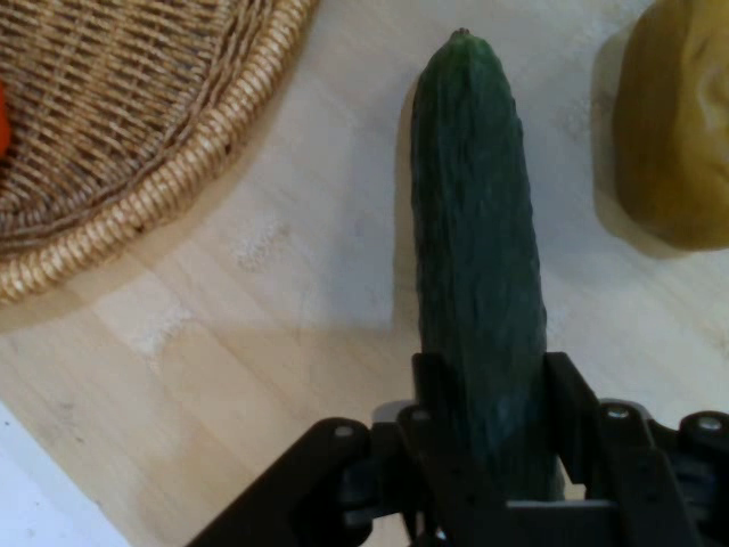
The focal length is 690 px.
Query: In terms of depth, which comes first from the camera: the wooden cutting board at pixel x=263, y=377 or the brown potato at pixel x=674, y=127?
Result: the brown potato
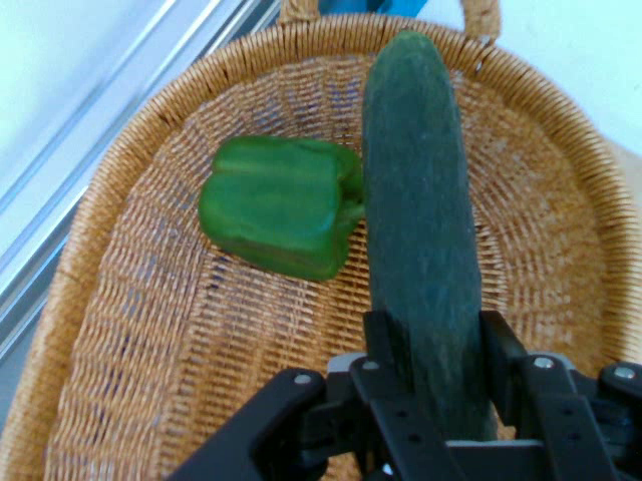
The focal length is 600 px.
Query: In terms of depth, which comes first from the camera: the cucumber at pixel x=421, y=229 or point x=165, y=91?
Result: the cucumber at pixel x=421, y=229
